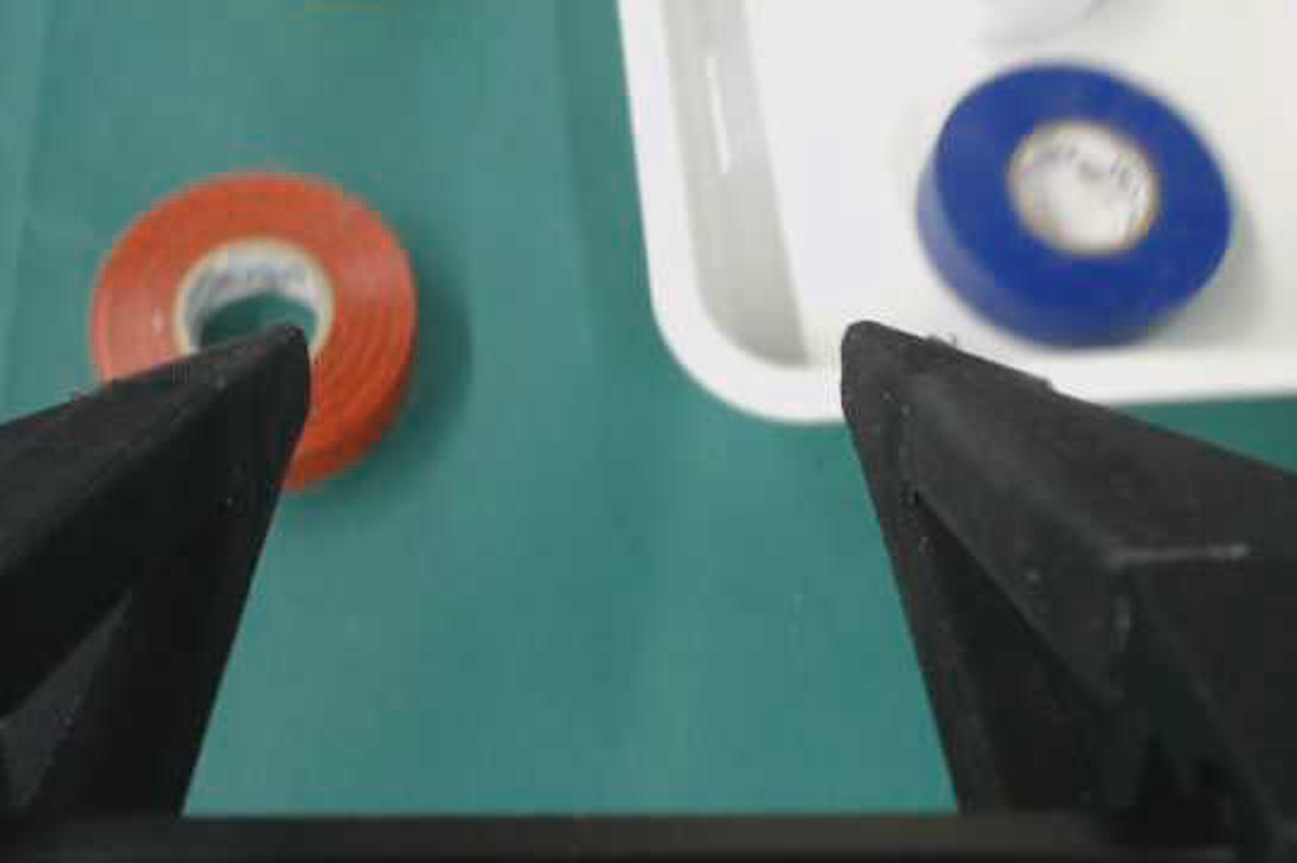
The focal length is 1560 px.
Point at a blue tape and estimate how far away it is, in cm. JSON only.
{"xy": [1051, 293], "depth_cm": 36.6}
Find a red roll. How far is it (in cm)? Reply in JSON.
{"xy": [236, 238], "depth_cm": 35.9}
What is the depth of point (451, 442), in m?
0.359
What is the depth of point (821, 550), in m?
0.354
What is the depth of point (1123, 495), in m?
0.100
